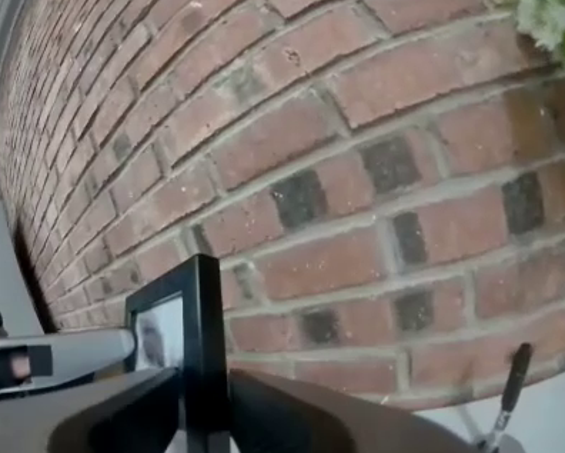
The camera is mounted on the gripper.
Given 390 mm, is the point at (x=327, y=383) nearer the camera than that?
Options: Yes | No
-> Yes
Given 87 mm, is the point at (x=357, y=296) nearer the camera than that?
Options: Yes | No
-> No
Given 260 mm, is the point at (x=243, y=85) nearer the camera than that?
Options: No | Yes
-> Yes
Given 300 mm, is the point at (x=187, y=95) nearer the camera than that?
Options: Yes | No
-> Yes
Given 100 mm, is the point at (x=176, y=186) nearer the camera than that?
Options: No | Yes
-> No
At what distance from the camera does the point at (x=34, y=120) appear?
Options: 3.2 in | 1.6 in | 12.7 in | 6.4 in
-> 12.7 in
